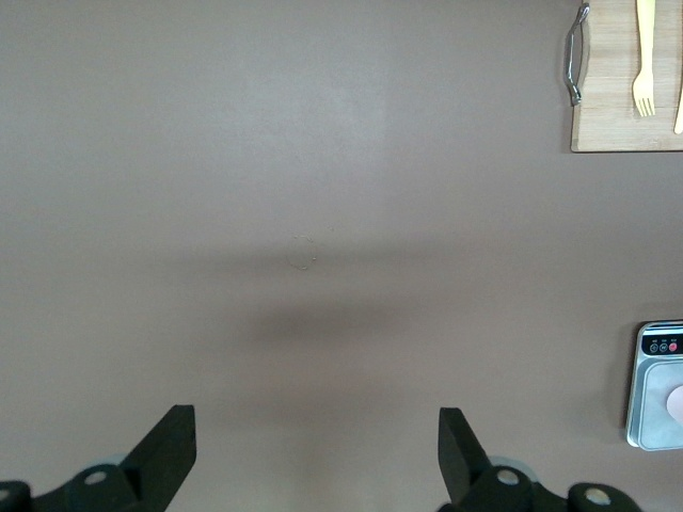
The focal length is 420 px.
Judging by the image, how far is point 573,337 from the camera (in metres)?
0.609

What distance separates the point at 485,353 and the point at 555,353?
10.9 cm

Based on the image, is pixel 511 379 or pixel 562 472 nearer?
pixel 511 379

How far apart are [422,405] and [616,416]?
1.025ft

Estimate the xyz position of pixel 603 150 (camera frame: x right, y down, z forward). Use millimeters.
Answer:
(345, -147, 548)

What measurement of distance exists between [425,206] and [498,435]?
1.234 ft

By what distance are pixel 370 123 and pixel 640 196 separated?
39.1 cm

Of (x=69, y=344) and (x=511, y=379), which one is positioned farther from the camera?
(x=511, y=379)

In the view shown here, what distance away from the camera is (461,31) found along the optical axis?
0.509m

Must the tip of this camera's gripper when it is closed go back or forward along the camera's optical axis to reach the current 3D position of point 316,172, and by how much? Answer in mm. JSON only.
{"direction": "forward", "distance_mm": 369}

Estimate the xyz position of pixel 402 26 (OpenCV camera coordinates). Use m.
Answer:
(0.071, -0.287, 0.503)

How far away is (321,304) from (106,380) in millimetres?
320

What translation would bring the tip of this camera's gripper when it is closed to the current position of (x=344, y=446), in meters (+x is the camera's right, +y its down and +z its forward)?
(0.009, 0.217, 0.456)

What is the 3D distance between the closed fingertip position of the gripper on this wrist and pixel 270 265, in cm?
40.5

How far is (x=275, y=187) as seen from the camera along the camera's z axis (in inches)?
21.03

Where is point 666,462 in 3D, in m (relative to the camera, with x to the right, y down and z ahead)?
(0.521, 0.327, 0.666)

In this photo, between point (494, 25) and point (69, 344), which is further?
point (69, 344)

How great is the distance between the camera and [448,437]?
13.4cm

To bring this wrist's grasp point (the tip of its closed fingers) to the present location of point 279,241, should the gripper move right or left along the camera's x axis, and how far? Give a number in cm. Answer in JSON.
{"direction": "left", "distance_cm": 7.7}

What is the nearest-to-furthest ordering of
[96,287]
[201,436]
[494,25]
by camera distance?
[494,25], [96,287], [201,436]

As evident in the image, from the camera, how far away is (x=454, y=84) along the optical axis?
0.522m

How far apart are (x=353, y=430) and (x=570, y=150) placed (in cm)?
49.8

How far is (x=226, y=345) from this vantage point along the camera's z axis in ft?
1.885

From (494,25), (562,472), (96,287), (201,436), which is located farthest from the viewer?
(562,472)

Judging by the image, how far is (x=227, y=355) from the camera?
22.74 inches

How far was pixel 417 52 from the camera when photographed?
0.511 m

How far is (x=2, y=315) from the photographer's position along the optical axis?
0.544m
